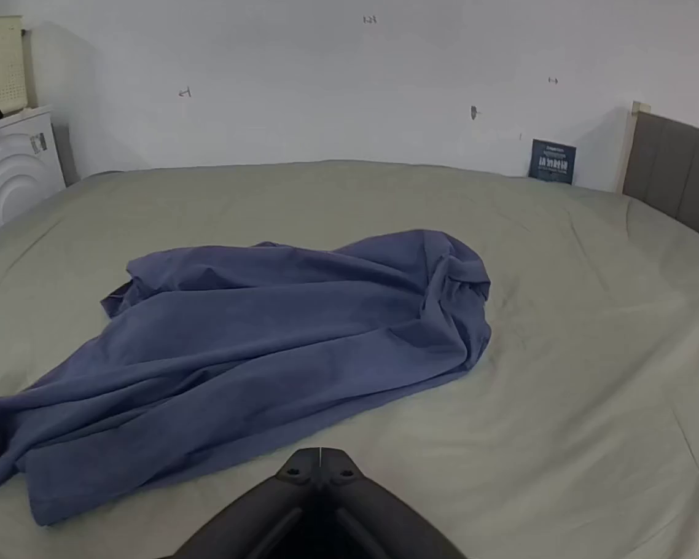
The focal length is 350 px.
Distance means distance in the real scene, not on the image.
How far do you reckon the spot at (x=461, y=390) is from the spot at (x=540, y=375)? around 88 mm
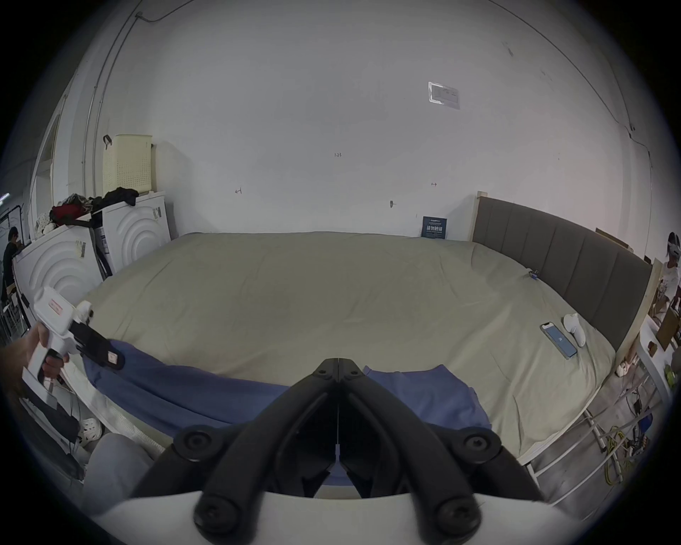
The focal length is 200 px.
How far do you reckon the spot at (x=439, y=229) is from the spot at (x=394, y=273)? around 792 mm
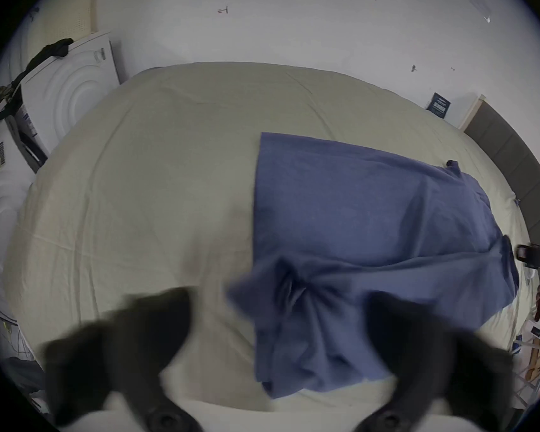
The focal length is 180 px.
How far do you reckon the spot at (x=326, y=60) is from the spot at (x=391, y=116)? around 506 mm
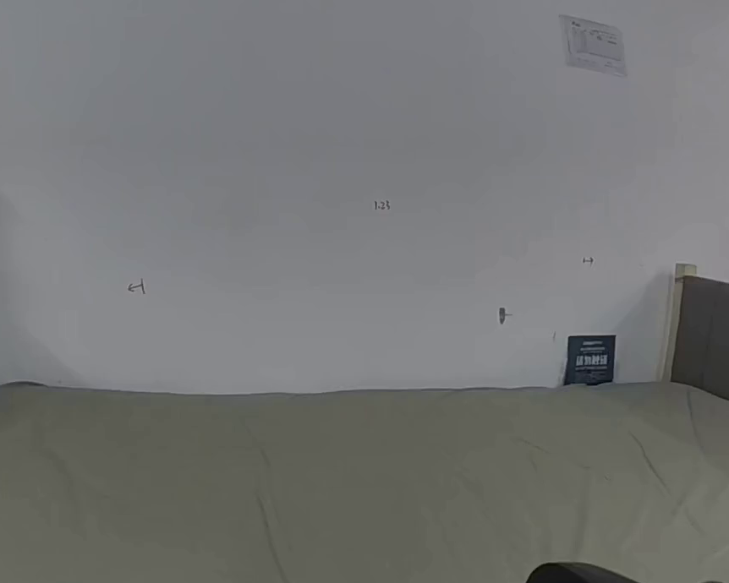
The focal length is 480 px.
How far do you reckon the spot at (x=129, y=208) is from the spot at (x=139, y=7)? around 568 mm
